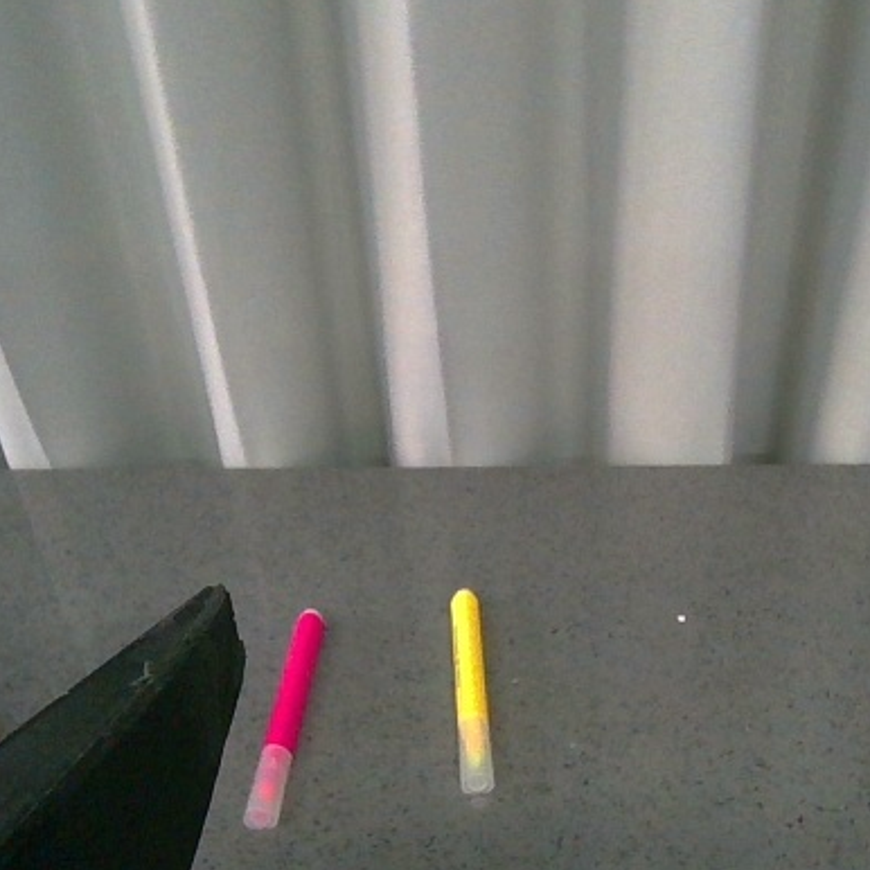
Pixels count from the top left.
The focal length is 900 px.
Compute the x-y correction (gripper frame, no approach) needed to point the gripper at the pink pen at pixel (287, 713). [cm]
Move 12.5 centimeters left and 28.2 centimeters down.
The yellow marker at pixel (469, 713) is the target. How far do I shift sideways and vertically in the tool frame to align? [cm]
Go 3.3 centimeters left and 28.1 centimeters down.
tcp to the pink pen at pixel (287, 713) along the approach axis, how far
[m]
0.236 meters forward.
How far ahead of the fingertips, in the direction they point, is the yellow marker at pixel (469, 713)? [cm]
Something like 23.6 centimeters.
